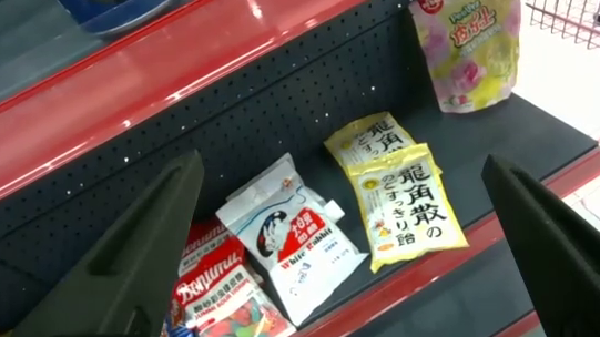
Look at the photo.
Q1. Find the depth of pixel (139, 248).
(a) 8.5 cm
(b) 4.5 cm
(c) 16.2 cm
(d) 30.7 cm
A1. a

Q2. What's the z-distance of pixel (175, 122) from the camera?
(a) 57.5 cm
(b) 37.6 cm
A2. a

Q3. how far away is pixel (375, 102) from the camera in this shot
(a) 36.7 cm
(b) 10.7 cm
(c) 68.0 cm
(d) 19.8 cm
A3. c

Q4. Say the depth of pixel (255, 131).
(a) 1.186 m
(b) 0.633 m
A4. b

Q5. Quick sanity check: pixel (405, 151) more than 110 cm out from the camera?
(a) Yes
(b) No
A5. b

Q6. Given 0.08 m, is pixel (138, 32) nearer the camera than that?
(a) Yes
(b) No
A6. b

